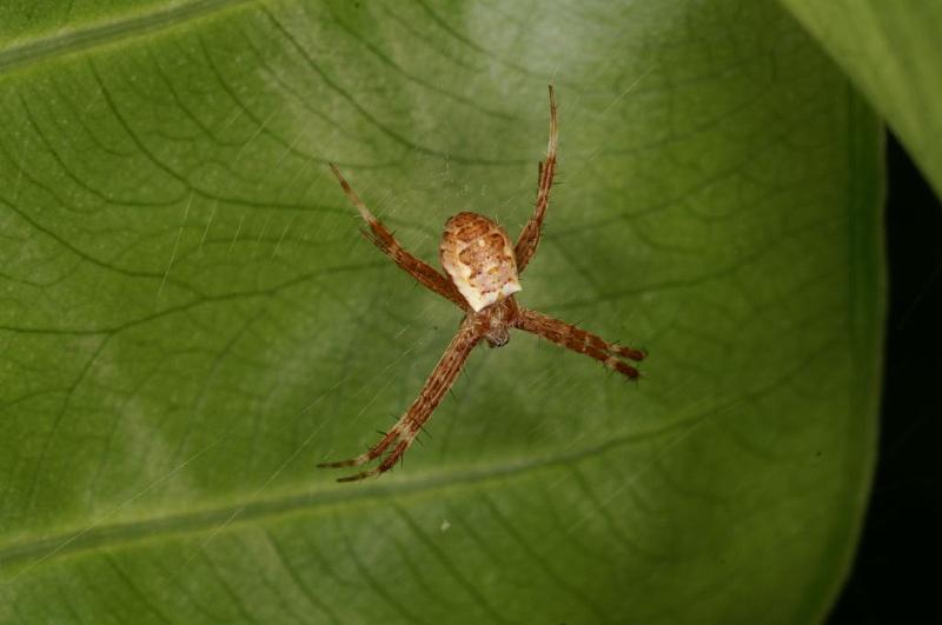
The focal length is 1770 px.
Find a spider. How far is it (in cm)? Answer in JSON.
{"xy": [481, 304], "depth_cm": 10.0}
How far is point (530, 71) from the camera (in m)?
0.097
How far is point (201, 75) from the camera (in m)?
0.096
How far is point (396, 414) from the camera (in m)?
0.102
